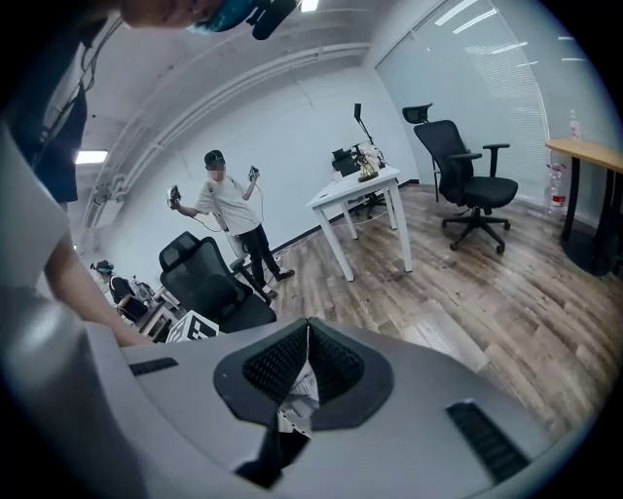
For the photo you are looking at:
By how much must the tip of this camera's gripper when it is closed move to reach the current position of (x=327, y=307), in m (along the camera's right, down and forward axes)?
(0.139, 0.434, 1.051)

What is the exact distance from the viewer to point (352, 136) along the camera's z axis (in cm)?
217.7

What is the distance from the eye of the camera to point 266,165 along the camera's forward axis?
2.245m

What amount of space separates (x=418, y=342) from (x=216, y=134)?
3580 millimetres

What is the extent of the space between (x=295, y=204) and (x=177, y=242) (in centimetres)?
197.2

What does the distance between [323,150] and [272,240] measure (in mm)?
1868

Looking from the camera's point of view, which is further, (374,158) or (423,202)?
(423,202)

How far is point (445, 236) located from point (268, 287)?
1.958 metres

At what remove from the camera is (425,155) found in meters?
1.930

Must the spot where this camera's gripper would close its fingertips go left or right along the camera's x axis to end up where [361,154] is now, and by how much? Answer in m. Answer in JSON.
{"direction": "right", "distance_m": 0.299}

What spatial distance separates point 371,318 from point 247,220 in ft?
4.632

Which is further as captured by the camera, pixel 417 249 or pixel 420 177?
pixel 420 177

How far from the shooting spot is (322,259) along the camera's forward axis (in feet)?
5.971

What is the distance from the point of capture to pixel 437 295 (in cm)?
75.9

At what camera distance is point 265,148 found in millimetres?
2140

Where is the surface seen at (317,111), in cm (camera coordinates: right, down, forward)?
(10.8, -233.0, 197.4)

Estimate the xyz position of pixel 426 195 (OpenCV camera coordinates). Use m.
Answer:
(1.846, -0.847, 1.928)

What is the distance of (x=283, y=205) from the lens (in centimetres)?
253.5

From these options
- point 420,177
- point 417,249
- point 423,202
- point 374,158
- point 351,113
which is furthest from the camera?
point 420,177

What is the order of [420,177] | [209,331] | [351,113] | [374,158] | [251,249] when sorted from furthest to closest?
1. [420,177]
2. [351,113]
3. [251,249]
4. [374,158]
5. [209,331]

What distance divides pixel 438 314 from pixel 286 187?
2568mm

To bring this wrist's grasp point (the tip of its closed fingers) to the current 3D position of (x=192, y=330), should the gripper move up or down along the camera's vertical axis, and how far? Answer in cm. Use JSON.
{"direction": "down", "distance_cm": 6.3}

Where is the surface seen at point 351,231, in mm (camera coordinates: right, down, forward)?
(512, -213, 1818)

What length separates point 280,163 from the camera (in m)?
2.264

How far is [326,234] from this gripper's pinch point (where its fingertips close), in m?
0.983

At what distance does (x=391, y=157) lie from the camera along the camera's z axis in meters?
2.303

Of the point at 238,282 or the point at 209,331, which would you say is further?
the point at 238,282
